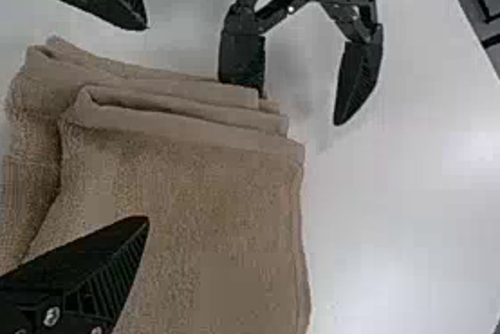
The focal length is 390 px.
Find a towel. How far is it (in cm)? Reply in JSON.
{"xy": [181, 168], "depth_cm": 27.1}
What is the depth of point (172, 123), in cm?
26.6
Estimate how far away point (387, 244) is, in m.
0.397
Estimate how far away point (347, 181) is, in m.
0.389
